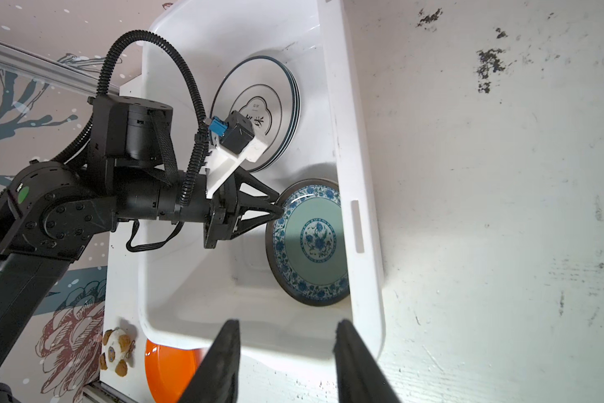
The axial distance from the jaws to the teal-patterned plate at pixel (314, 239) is 0.236 m.
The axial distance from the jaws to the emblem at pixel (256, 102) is 0.400 m.
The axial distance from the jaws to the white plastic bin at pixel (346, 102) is 0.171 m.
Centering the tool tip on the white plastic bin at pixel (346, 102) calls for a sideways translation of 0.053 m right.
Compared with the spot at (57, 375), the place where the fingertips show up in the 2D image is higher.
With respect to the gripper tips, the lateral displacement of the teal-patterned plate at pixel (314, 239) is 0.040 m right.
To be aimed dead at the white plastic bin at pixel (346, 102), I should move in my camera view up.
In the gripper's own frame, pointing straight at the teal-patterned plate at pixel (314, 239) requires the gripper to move down.
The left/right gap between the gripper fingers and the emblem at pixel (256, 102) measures 0.045 m left.
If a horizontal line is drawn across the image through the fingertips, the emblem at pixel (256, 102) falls above it.
